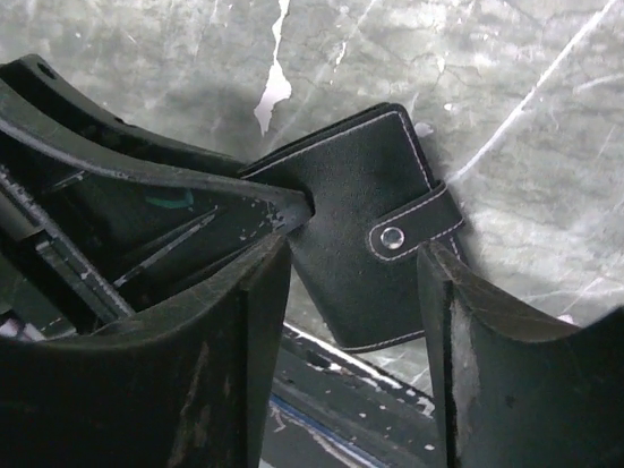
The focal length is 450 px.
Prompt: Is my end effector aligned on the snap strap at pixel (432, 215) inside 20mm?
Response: no

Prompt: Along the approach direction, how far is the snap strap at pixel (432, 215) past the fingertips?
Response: 3.2cm

